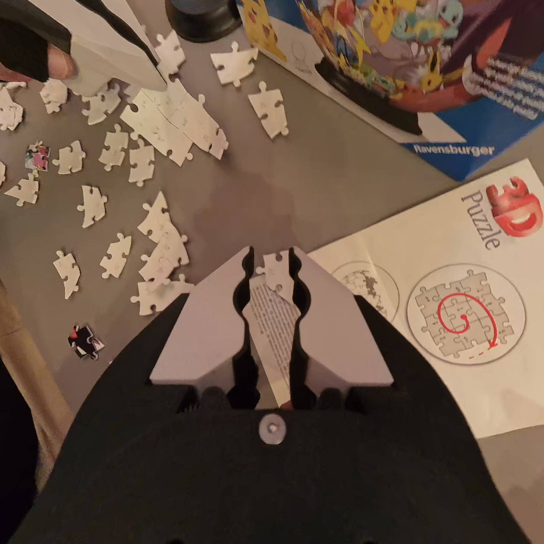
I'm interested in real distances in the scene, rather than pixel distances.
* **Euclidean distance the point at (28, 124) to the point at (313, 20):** 30.3 cm
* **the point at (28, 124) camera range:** 24.1 cm
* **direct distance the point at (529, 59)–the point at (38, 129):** 37.5 cm
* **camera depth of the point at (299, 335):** 7.6 cm
